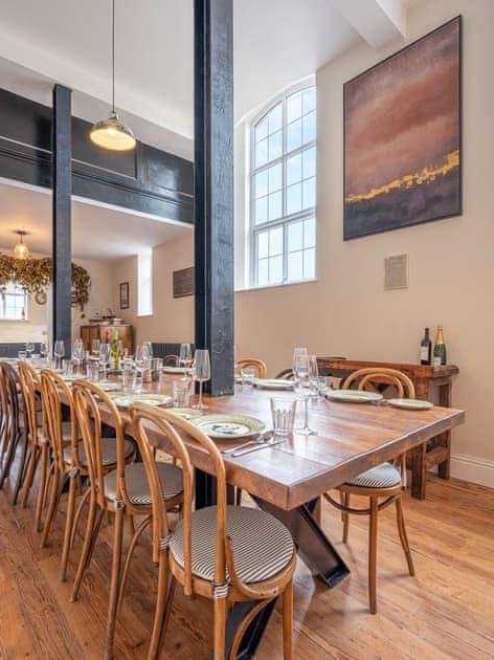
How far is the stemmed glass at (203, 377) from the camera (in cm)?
170.3
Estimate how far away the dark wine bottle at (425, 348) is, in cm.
281.8
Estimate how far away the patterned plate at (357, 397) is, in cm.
175.8
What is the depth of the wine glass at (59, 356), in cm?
305.2
